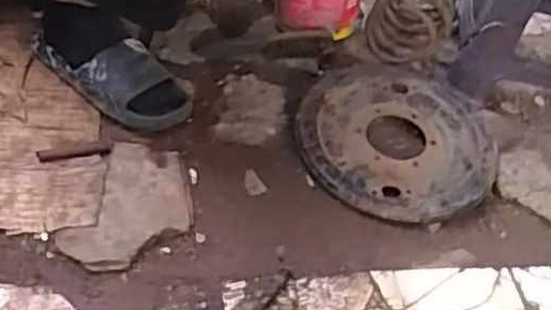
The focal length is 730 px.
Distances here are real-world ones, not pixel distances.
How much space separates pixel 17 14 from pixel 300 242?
609mm

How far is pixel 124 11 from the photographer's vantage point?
1004mm

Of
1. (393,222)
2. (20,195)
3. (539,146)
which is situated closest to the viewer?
(20,195)

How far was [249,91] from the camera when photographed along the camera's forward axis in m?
1.20

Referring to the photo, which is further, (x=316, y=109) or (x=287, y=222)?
(x=316, y=109)

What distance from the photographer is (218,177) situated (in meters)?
1.06

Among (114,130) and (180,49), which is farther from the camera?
(180,49)

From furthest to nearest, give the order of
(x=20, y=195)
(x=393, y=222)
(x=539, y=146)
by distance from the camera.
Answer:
(x=539, y=146)
(x=393, y=222)
(x=20, y=195)

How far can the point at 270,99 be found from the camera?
118.7 centimetres

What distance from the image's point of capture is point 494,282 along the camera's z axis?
3.310 feet

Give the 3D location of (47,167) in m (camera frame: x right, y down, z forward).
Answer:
(-0.313, 0.018, 0.978)

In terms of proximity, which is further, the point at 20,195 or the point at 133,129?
the point at 133,129

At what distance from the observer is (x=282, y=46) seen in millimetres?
1231

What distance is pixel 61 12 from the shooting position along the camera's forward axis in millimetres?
1151

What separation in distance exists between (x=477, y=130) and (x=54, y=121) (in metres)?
0.65

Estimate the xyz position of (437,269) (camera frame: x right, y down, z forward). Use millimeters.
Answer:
(218, 155, 1007)

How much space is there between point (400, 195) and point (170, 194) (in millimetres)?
331

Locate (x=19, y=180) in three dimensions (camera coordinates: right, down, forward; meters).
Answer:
(-0.342, 0.035, 0.949)

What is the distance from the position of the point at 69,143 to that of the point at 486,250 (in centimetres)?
60.9

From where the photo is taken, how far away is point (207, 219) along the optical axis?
1.00 m

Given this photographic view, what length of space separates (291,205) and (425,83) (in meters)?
0.34

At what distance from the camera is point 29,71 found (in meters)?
1.10

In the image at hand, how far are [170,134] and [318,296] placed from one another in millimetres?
331
